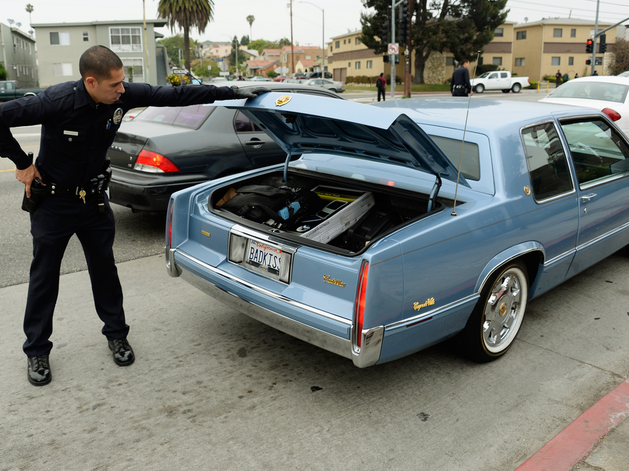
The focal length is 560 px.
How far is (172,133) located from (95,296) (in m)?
2.82

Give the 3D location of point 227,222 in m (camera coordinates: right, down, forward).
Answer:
(-0.55, -0.08, 3.48)

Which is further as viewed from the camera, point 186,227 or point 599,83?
point 599,83

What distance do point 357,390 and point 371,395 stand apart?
0.09 metres

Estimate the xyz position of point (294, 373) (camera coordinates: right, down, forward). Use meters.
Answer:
(-0.12, 0.85, 3.42)

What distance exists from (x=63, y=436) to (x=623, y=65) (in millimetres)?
66564

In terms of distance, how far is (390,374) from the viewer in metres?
3.45

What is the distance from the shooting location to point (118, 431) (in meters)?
2.82

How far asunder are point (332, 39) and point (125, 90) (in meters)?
78.4

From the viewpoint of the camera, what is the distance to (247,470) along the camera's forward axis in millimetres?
2551

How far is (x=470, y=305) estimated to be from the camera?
313 centimetres

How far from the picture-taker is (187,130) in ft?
19.8

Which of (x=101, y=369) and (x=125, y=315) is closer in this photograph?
(x=101, y=369)

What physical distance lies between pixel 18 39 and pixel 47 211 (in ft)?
204

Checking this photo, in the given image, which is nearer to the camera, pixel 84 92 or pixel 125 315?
pixel 84 92

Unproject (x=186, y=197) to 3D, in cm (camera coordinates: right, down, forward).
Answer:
(-87, -26, 377)

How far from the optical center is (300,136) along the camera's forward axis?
12.7 feet

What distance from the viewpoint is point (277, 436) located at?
2.80m

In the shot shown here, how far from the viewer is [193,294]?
4.59 metres

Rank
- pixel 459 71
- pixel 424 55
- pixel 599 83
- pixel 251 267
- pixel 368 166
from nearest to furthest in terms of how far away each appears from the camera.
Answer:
1. pixel 251 267
2. pixel 368 166
3. pixel 599 83
4. pixel 459 71
5. pixel 424 55

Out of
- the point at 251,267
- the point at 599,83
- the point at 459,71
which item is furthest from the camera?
the point at 459,71

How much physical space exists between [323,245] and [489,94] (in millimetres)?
44983

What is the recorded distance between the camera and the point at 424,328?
292 centimetres
